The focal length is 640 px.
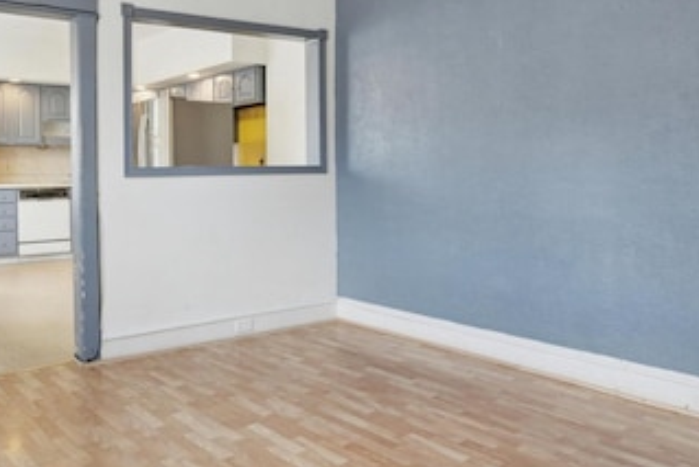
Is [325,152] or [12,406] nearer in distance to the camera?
[12,406]

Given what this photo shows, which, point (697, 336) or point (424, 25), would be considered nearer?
point (697, 336)

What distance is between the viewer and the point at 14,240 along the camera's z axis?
772 cm

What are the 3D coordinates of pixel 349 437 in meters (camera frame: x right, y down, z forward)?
(-0.02, 0.90, 3.00)

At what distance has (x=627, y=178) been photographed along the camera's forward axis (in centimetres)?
362

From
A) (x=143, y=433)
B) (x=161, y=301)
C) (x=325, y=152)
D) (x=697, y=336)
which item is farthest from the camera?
(x=325, y=152)

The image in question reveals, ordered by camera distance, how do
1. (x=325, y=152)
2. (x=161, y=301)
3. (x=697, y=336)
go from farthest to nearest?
(x=325, y=152) → (x=161, y=301) → (x=697, y=336)

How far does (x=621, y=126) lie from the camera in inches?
143

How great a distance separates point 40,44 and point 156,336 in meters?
5.58

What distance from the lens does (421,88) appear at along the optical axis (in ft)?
14.7

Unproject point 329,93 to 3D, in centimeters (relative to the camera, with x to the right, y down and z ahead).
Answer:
(-17, -113, 505)

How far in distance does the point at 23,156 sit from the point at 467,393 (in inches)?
289

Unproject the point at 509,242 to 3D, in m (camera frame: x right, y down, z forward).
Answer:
(0.95, 0.03, 4.13)

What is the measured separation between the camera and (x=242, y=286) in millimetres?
4617

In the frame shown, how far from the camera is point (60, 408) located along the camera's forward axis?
10.3ft

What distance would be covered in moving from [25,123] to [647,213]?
7.54 m

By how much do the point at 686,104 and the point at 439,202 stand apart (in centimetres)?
157

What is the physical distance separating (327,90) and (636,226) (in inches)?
95.8

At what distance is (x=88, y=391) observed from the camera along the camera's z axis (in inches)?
134

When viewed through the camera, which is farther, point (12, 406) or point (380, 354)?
point (380, 354)

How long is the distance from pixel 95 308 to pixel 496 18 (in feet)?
10.1

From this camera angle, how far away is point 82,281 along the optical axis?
378 centimetres

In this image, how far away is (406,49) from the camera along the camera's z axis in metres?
4.55
